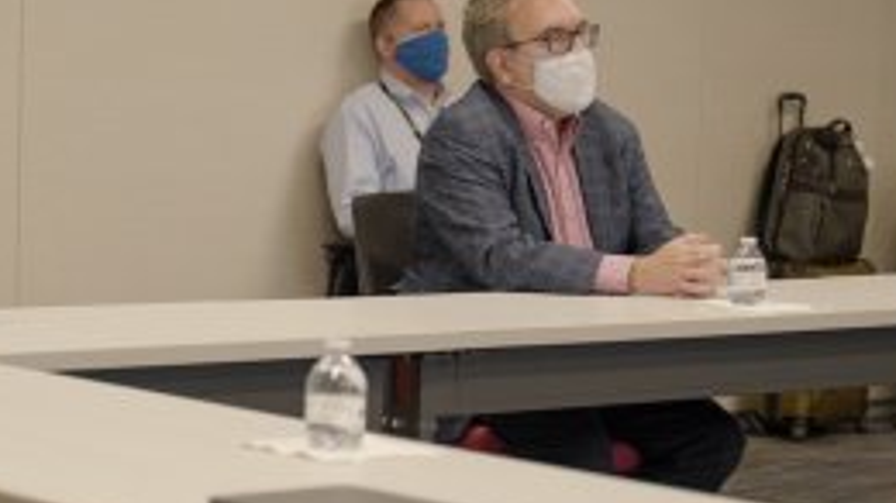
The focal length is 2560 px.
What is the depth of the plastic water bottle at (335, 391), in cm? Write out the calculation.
Edges: (338, 341), (333, 454)
Physical size ~ 12.0 cm
Size in pixels = sqrt((338 - 333)**2 + (454 - 341)**2) = 113 px
Distance = focal length * physical size / size in pixels = 2560 * 12.0 / 113 = 271.9 cm
